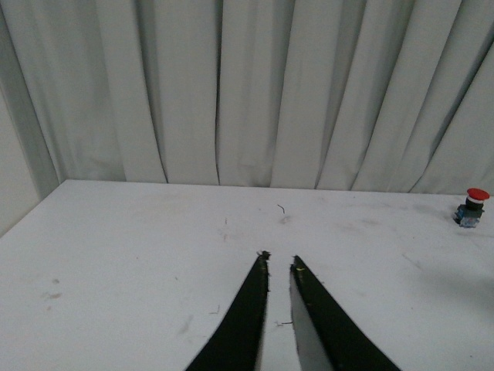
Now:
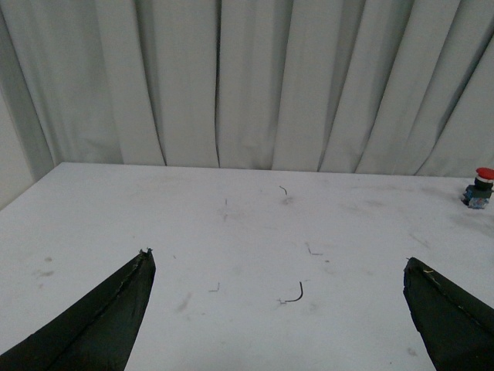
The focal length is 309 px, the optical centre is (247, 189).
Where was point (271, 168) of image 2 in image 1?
[269, 185]
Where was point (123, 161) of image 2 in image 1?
[125, 179]
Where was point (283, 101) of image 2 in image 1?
[281, 124]
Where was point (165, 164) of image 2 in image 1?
[166, 181]
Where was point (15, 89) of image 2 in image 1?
[23, 112]
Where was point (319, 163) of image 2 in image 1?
[317, 180]
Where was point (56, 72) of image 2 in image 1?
[62, 95]
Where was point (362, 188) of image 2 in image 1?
[357, 207]
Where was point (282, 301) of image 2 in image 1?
[279, 324]
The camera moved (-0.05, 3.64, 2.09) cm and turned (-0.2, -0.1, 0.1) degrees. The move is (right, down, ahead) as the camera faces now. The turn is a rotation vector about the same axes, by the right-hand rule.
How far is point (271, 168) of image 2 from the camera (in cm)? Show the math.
Match in image 1: (269, 185)
Lens distortion: small
Without the rotation = (269, 185) rotated by (0.2, 0.1, -0.1) degrees = (270, 184)
Shift in y = 184 - 168 = 16 px
Pixels from centre = 184 - 189 = -5 px
Depth = (focal length · move down - pixels from centre · move ahead) / shift = (309 · 3.64 - (-5) · 2.09) / 16 = (1124.76 - (-10.45)) / 16 = 1135.21 / 16 = 71.0 cm
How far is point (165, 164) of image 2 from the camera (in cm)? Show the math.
Match in image 1: (166, 181)
Lens distortion: small
Without the rotation = (166, 181) rotated by (0.2, 0.1, -0.1) degrees = (167, 180)
Shift in y = 180 - 164 = 16 px
Pixels from centre = 180 - 189 = -9 px
Depth = (focal length · move down - pixels from centre · move ahead) / shift = (309 · 3.64 - (-9) · 2.09) / 16 = (1124.76 - (-18.81)) / 16 = 1143.57 / 16 = 71.5 cm
